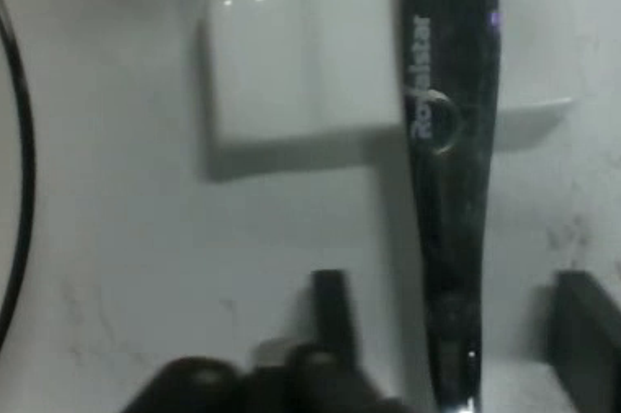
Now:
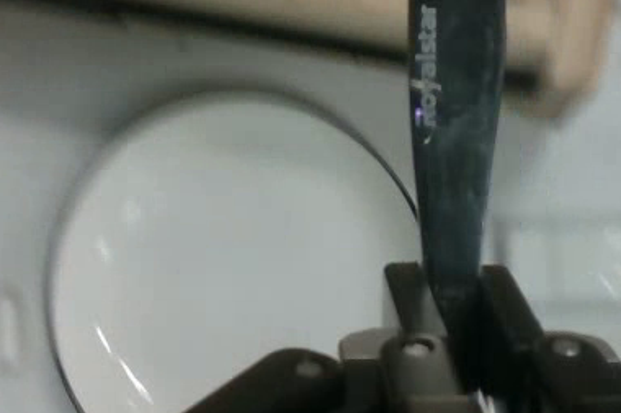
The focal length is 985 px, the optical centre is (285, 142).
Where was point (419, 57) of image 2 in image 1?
moved
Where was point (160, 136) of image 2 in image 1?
out of view
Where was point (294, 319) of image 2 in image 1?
out of view
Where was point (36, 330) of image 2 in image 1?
out of view
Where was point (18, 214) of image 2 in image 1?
out of view
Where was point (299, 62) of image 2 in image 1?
out of view
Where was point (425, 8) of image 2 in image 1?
moved
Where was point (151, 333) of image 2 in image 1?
out of view
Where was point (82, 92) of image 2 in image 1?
out of view
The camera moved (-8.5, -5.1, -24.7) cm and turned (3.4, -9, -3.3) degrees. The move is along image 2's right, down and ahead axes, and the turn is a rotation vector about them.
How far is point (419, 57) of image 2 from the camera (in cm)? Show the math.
In image 1: it moved, so can't triangulate
Estimated depth ≈ 16.8 cm
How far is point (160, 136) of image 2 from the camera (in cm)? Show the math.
In image 1: out of view, so can't triangulate
Estimated depth ≈ 47.0 cm
